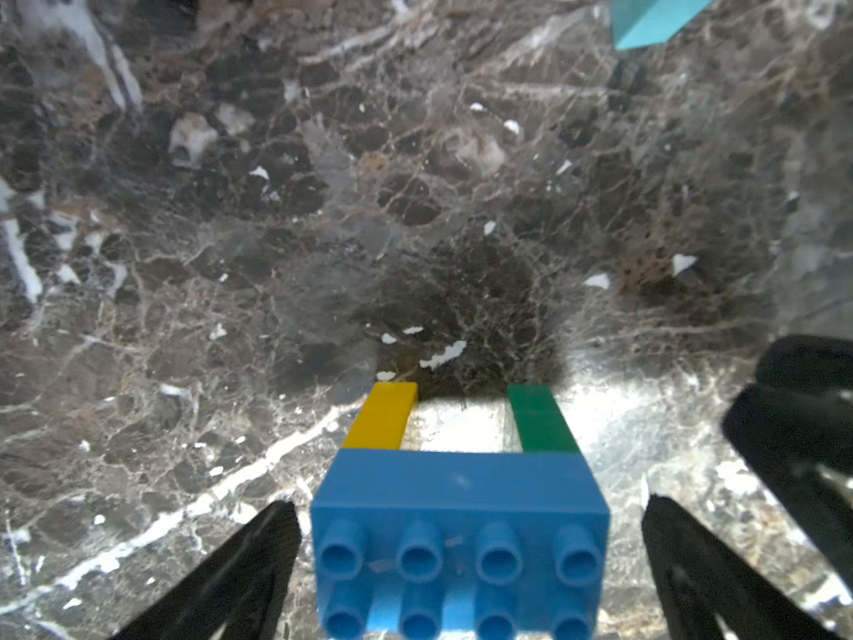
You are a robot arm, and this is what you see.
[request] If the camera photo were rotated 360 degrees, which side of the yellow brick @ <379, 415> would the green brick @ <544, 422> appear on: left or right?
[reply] right
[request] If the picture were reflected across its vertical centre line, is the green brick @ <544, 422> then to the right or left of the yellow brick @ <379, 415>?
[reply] left
